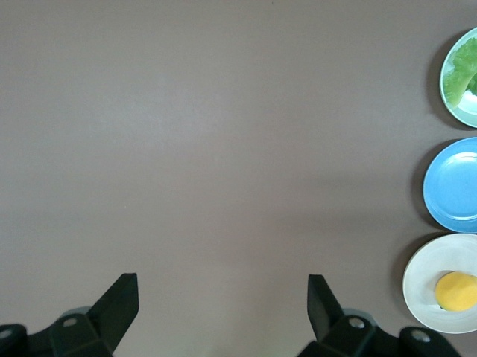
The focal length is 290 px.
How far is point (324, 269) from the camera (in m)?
0.64
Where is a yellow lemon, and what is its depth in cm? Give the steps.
Pixel: (456, 289)
Endpoints: (455, 271), (455, 311)
Apparent size = 311 - 271 = 40 px
Physical size ~ 7.8 cm
Depth = focal length * physical size / apparent size = 290 * 7.8 / 40 = 56.5 cm
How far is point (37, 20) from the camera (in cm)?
60.2
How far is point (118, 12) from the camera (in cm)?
59.2
